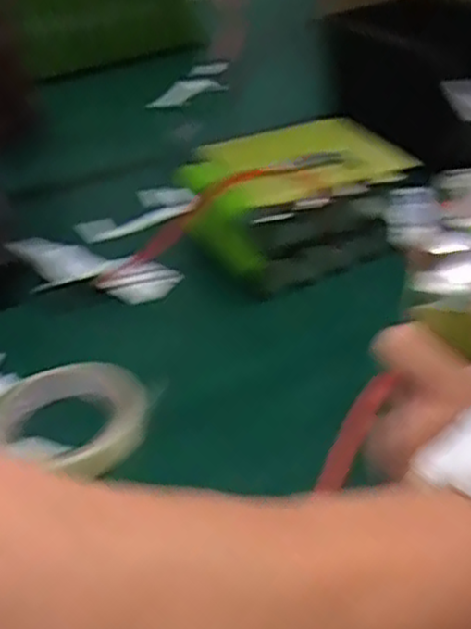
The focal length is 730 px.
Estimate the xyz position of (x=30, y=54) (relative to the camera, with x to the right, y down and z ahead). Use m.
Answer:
(-0.265, -0.336, 0.987)

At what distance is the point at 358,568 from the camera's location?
0.471ft

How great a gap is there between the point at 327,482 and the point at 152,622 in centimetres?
23.3

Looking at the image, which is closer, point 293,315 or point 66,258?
point 293,315

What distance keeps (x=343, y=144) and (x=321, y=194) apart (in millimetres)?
72

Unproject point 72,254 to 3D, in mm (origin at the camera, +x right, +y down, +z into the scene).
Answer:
(-137, -50, 628)

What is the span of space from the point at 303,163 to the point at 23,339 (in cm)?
25.9

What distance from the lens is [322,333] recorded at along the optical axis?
519 millimetres

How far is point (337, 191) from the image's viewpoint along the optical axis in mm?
564

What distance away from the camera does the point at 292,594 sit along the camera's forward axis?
137 millimetres

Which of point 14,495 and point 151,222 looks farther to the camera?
point 151,222

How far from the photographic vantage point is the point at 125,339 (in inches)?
22.58

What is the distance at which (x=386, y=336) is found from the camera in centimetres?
32.6

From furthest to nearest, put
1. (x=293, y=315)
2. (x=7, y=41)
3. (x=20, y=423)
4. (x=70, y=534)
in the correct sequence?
(x=7, y=41)
(x=293, y=315)
(x=20, y=423)
(x=70, y=534)

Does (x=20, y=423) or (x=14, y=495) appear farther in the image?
(x=20, y=423)

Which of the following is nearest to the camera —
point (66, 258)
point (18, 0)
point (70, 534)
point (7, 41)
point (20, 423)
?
point (70, 534)

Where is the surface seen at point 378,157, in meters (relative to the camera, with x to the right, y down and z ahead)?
(0.117, -0.128, 0.602)

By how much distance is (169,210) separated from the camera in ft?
2.26

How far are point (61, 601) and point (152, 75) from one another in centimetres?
95.9

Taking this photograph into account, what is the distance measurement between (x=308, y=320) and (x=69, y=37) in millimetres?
649

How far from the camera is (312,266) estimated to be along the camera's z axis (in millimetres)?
573

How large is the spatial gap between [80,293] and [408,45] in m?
0.42

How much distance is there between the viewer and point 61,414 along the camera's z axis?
18.85 inches
